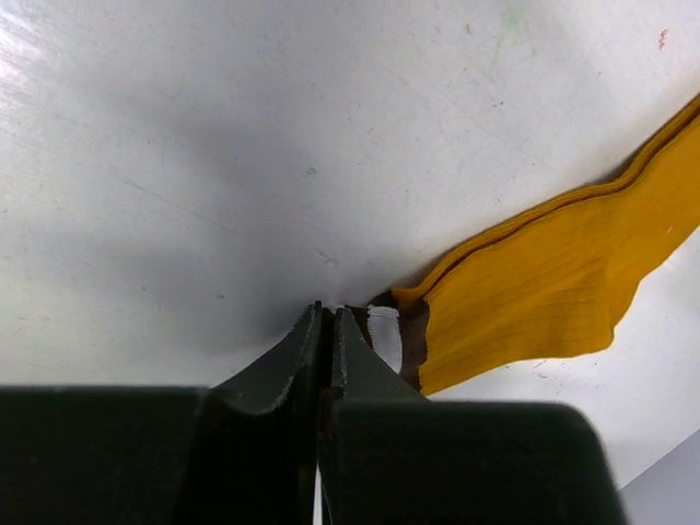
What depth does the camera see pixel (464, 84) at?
4.8in
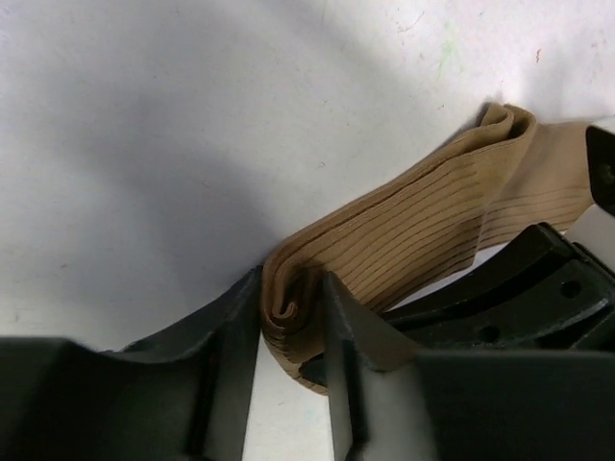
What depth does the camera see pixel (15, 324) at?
4.4in
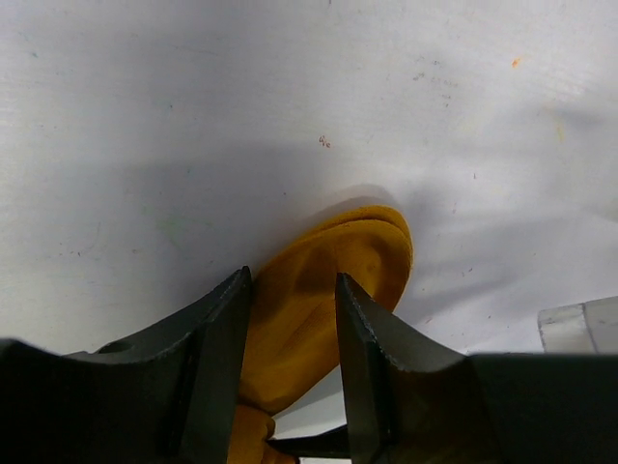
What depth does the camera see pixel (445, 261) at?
8.6in
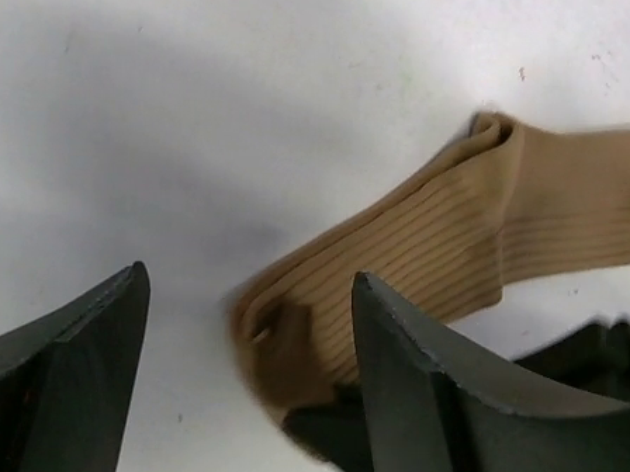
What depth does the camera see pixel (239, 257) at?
8.2in
